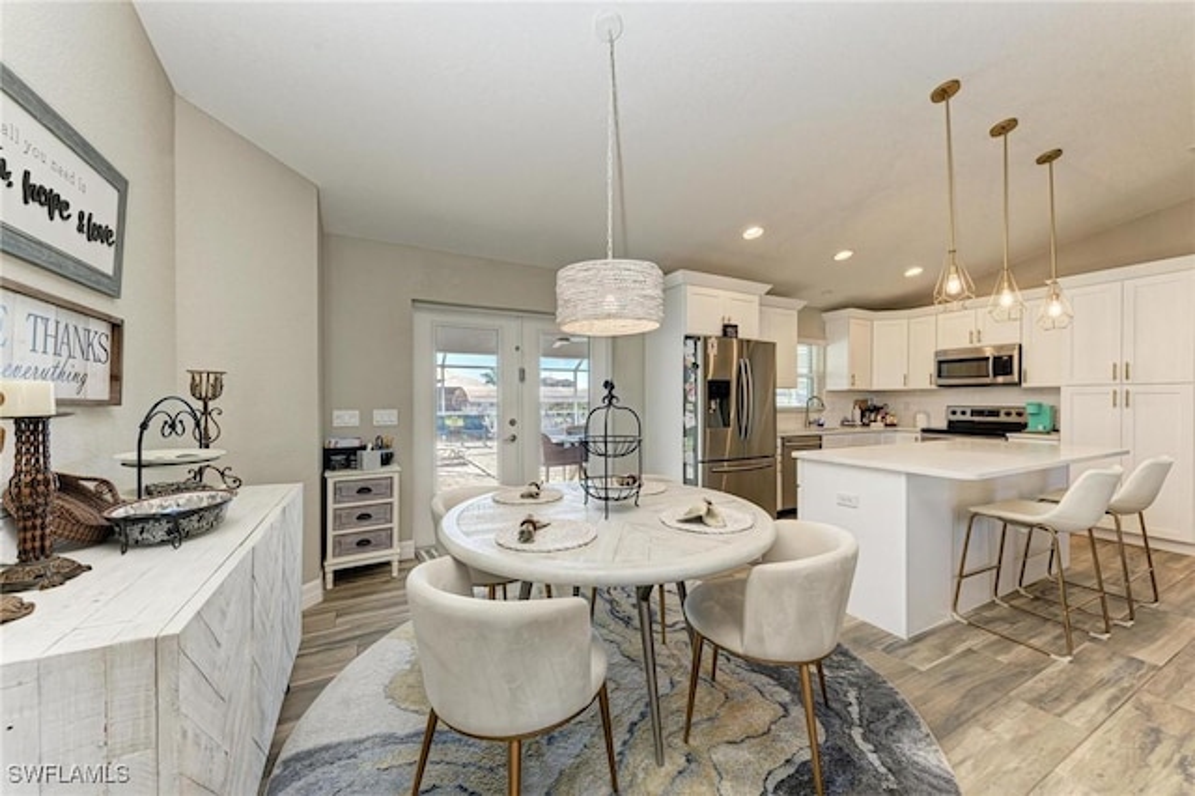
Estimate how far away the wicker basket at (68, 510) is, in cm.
123.5
